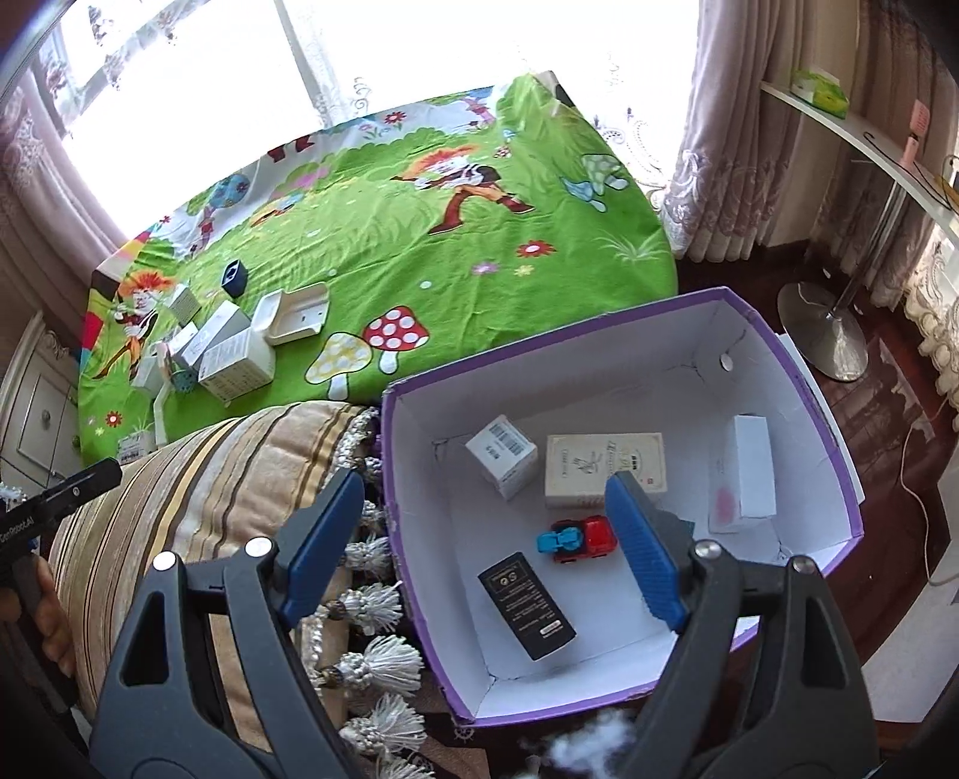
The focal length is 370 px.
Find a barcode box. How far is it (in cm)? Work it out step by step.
Position in the image: (500, 456)
Endpoints: (487, 471), (527, 438)
Span in pixels = √((527 − 487)² + (471 − 438)²) = 52 px
Physical span ≈ 3.8 cm
Depth = focal length × physical span ÷ span in pixels = 370 × 3.8 ÷ 52 = 27.0 cm
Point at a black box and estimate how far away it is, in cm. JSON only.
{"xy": [527, 606], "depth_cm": 22.9}
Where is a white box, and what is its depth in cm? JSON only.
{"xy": [745, 474], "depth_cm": 22.4}
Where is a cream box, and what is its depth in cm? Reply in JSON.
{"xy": [599, 468], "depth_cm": 26.7}
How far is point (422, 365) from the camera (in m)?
0.277
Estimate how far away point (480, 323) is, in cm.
29.2
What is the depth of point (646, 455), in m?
0.264
